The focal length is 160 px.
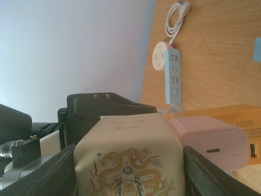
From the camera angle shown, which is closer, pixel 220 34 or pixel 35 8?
pixel 220 34

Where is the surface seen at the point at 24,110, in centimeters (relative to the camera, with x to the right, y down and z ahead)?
(-44.5, 5.6, 67.6)

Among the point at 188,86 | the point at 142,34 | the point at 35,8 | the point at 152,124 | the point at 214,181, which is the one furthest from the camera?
the point at 142,34

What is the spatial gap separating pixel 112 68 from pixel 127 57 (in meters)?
0.09

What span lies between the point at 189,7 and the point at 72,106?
45.7 cm

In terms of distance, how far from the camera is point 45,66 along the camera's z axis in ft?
2.12

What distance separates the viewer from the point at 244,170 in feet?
1.02

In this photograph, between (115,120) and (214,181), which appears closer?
(214,181)

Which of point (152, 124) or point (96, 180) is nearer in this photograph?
point (96, 180)

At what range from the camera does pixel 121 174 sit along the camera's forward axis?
0.08 meters

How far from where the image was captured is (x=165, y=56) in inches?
20.08

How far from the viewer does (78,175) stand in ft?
0.25

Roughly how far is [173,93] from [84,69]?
0.41 meters

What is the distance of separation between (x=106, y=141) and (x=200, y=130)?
2.18 inches

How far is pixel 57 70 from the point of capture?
0.67m

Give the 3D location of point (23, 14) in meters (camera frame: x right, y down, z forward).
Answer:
(-0.381, -0.296, 0.571)

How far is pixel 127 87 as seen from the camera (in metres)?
0.80

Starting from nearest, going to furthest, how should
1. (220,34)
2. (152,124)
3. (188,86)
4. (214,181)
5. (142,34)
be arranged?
1. (214,181)
2. (152,124)
3. (220,34)
4. (188,86)
5. (142,34)

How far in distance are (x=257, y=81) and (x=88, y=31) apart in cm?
59.9

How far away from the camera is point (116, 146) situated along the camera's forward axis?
0.252 ft

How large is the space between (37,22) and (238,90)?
0.68 metres

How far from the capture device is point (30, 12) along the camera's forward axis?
1.893ft

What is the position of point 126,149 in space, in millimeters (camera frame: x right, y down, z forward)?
(-1, 25, 76)
